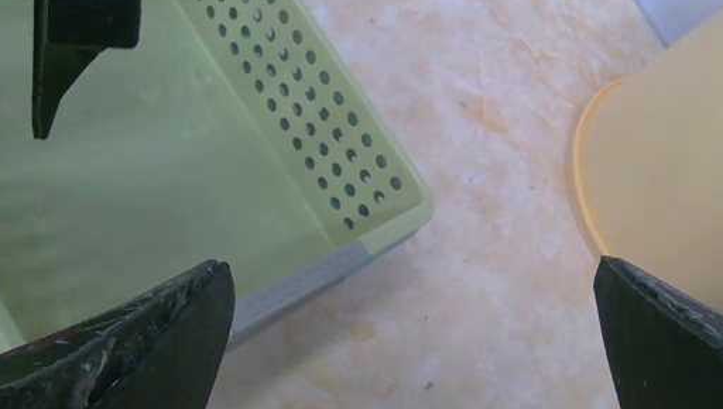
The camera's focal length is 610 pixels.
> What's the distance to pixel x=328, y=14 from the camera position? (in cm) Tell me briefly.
The camera sees pixel x=328, y=14 at a depth of 48.4 centimetres.
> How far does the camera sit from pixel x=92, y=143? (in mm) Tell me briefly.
Looking through the camera, pixel x=92, y=143 is about 388 millimetres away.
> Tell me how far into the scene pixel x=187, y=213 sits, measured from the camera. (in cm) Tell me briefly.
Measured from the camera, pixel x=187, y=213 is 39.3 centimetres away.
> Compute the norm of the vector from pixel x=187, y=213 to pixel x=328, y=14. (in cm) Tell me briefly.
Pixel x=328, y=14 lies at a distance from pixel x=187, y=213 of about 19.8 centimetres.
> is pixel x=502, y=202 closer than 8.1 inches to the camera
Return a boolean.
False
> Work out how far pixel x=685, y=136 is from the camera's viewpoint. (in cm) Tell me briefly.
Relative to the camera, pixel x=685, y=136 sits at a depth of 38.1 centimetres.
